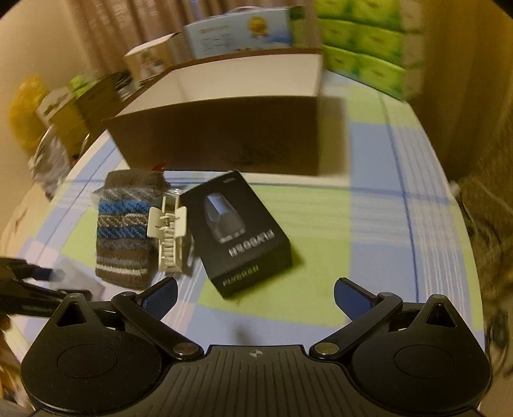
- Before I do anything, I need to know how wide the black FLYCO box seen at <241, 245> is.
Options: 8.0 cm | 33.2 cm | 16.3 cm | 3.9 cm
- 8.0 cm
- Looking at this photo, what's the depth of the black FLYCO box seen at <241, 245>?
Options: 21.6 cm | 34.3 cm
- 21.6 cm
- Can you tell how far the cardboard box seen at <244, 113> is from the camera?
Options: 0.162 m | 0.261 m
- 0.261 m
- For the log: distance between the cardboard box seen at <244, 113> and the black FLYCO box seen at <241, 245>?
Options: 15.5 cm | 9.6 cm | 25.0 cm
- 15.5 cm
